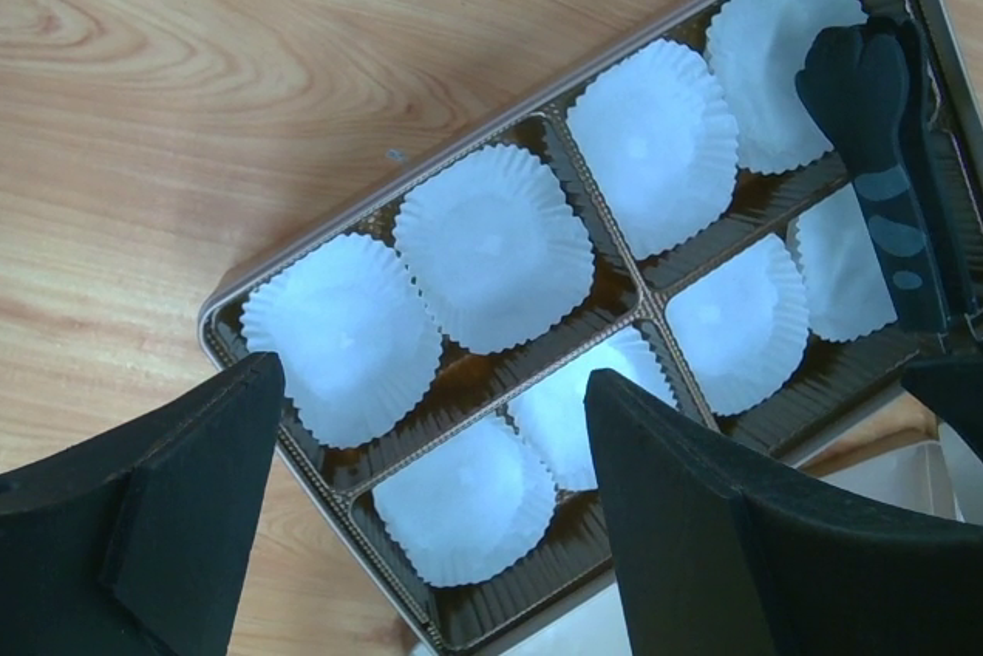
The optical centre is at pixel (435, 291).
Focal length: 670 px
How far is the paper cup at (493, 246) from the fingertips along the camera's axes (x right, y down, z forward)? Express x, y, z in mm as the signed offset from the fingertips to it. [28, -39, 160]
